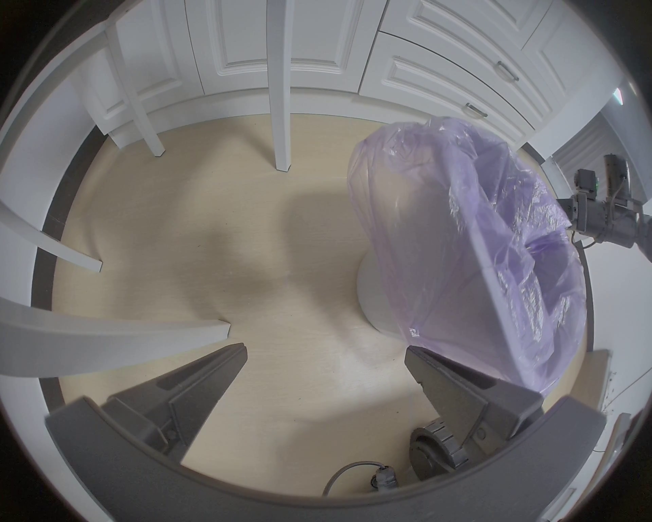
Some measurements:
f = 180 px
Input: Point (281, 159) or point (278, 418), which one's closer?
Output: Point (278, 418).
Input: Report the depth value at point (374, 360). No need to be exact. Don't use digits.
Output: Twenty-six centimetres.
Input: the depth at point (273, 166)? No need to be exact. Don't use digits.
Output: Thirty-four centimetres.
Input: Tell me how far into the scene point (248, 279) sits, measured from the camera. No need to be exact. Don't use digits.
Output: Twenty-seven centimetres.
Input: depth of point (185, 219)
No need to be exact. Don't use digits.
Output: Twenty-eight centimetres.
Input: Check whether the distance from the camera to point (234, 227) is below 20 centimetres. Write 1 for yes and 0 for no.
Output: 0
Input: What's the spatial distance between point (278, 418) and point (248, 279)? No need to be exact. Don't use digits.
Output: Twenty-three centimetres.
